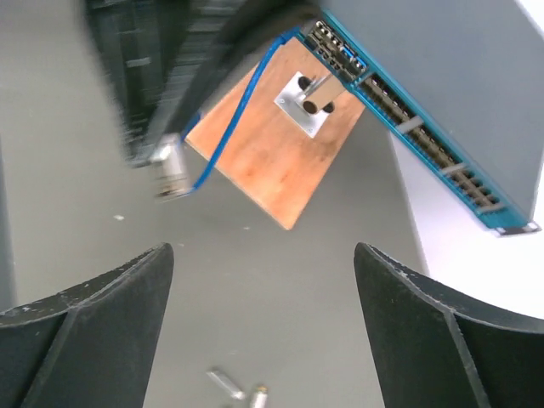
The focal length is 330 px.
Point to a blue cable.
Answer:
[229,128]

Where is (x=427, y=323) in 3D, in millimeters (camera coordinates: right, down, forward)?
(39, 29, 82)

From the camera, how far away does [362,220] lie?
2.120 feet

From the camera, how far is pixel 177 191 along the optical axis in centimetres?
17.0

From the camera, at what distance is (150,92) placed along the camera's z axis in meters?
0.151

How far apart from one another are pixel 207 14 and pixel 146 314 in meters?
0.113

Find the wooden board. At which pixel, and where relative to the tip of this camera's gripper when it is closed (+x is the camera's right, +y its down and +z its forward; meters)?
(280, 153), offset (0.019, -0.113, 0.430)

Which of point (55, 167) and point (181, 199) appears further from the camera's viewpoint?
point (181, 199)

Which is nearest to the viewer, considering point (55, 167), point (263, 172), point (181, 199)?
point (55, 167)

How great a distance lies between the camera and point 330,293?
1.874 feet

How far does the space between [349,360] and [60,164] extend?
52.7 cm

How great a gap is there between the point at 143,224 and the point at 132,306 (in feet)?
1.218

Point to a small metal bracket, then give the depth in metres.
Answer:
(307, 104), 0.562 metres

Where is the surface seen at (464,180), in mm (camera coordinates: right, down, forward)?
(198, -27, 339)

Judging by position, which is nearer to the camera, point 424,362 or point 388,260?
point 424,362

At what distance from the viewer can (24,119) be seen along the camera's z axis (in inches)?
16.19

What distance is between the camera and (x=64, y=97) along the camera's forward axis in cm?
43.9

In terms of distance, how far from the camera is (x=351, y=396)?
545 mm

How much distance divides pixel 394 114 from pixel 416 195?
0.440 meters

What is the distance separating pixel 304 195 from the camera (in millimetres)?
583
